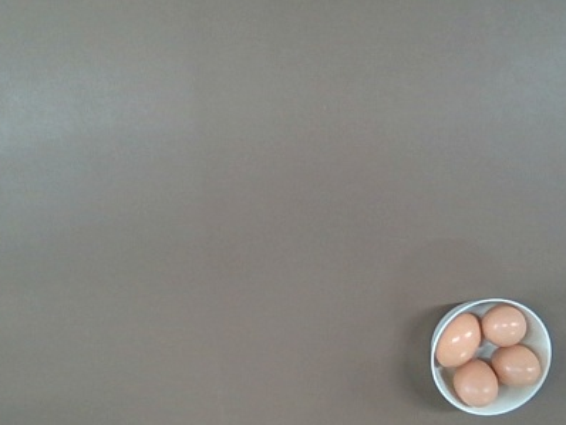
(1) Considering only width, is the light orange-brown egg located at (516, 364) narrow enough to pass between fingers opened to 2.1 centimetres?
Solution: no
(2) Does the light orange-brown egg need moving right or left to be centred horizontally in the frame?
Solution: left
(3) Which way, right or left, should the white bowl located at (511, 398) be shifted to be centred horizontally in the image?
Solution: left
